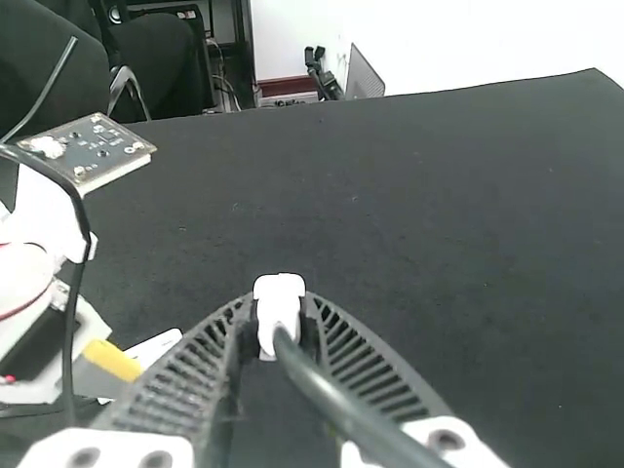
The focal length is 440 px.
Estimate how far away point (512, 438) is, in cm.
24.0
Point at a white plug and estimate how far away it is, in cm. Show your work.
Position in the image: (278, 316)
Endpoints: (255, 317), (299, 317)
Apparent span = 299 - 255 = 44 px
True span ≈ 1.2 cm
Distance = focal length * true span / apparent span = 440 * 1.2 / 44 = 12.0 cm
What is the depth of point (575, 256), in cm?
31.7
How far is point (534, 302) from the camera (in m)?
0.294
